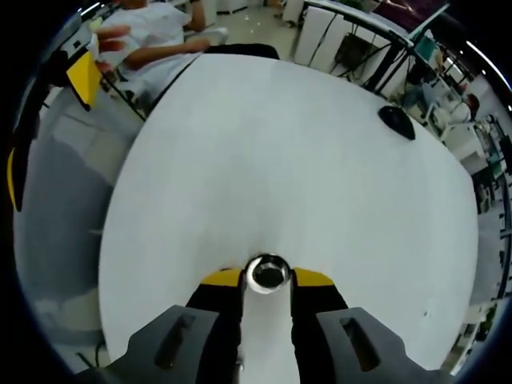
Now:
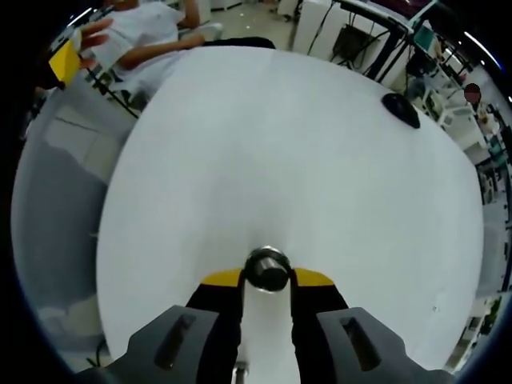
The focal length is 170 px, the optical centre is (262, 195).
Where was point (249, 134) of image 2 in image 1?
[250, 143]
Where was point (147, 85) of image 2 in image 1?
[152, 86]
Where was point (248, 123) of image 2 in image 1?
[250, 133]
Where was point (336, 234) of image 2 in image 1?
[328, 239]
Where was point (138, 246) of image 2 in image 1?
[142, 244]
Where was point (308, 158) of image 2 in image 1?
[305, 168]
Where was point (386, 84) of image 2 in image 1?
[385, 93]
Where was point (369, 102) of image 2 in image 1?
[366, 115]
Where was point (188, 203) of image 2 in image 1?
[192, 206]
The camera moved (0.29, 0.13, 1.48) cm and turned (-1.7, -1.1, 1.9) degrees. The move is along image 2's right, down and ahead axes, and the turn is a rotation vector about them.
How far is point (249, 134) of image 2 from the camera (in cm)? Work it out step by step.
Same point in image 1: (250, 143)
Lens distortion: small
With the camera's turn undone = (250, 143) rotated by (1.7, 1.1, -1.9) degrees = (251, 138)
Disparity in y = 138 - 134 = 4 px, too small to triangulate
Depth ≈ 18.9 cm
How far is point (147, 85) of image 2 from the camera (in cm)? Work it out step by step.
Same point in image 1: (152, 86)
Lens distortion: too large to triangulate
Depth ≈ 41.9 cm
